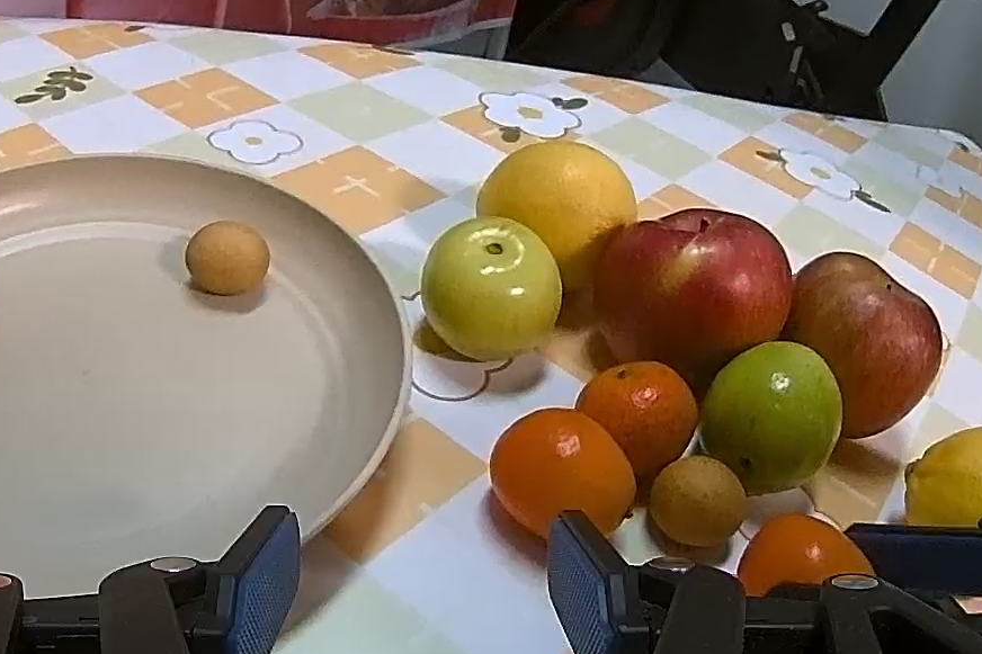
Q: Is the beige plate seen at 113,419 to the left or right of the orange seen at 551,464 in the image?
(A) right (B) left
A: B
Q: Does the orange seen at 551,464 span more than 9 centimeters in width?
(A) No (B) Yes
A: A
